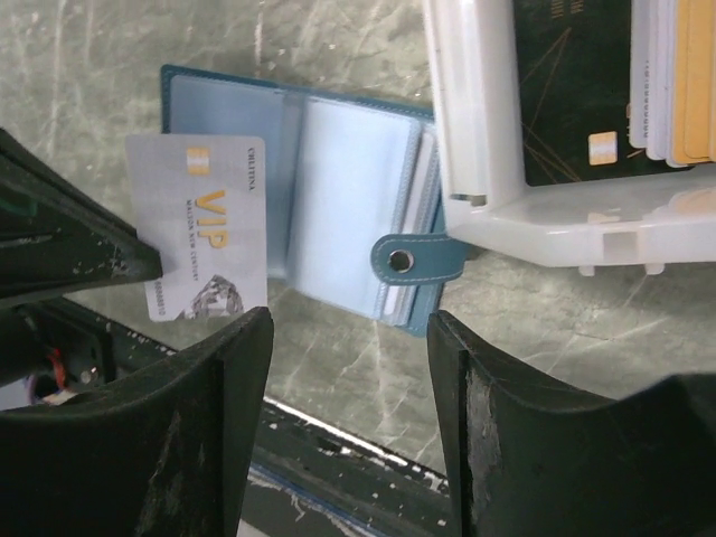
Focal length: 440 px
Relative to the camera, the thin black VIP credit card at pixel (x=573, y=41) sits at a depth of 15.4 cm.
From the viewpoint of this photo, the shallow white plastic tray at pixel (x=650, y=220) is 9.6 cm away.
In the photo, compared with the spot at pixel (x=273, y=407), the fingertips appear higher.
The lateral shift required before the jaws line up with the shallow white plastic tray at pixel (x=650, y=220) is 6.6 cm right.
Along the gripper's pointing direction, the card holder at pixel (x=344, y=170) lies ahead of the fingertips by 7.7 cm.
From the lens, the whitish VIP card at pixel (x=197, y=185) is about 18.4 cm away.
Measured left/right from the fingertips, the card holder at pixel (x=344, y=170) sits 0.7 cm left.
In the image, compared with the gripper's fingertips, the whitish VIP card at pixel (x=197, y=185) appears higher.
